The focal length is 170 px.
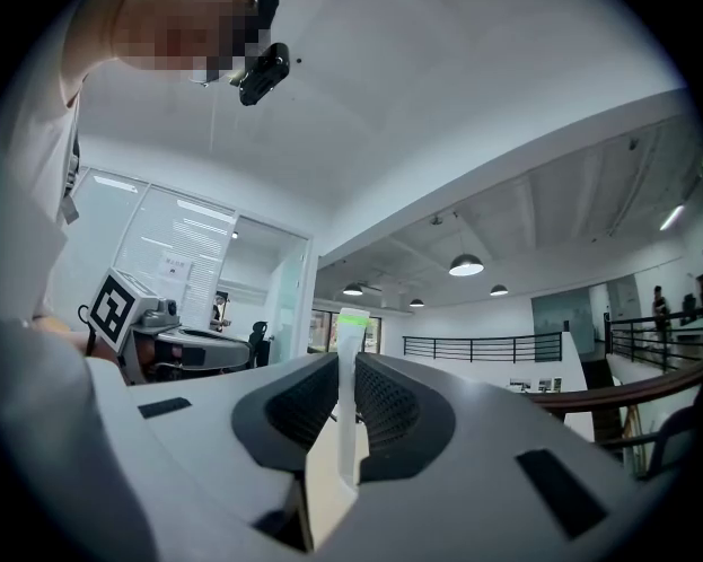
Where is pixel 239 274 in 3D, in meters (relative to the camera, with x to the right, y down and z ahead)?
(-3.036, -0.147, 4.161)

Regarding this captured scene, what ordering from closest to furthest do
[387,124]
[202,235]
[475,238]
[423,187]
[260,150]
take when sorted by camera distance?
[423,187]
[202,235]
[387,124]
[260,150]
[475,238]

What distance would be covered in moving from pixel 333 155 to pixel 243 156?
4.263 ft

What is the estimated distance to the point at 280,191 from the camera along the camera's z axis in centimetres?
203.1

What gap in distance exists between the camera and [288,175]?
2.12 m

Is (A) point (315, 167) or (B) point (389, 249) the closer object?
(A) point (315, 167)

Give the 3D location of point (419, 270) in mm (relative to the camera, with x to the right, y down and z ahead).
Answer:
(2405, -370, 5815)

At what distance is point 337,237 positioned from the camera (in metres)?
2.03

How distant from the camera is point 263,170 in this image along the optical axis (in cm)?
191.2

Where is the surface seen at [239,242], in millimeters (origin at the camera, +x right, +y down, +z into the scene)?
(-3109, -1060, 4183)

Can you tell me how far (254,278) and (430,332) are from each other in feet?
22.08

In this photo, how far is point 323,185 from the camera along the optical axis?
2.45 meters

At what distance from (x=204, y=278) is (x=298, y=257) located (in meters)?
1.21

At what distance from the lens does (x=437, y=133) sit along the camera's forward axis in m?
1.04

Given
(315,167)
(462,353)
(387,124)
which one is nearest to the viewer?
(387,124)

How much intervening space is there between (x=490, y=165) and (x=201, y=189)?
2.68 meters

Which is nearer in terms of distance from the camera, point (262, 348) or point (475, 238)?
point (262, 348)

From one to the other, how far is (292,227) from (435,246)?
391.2 cm

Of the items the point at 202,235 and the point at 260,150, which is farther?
the point at 260,150

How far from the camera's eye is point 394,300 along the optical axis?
513.6cm

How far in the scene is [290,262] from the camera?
257.4 centimetres

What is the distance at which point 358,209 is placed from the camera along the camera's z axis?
5.918 feet

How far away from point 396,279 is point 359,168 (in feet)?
16.43
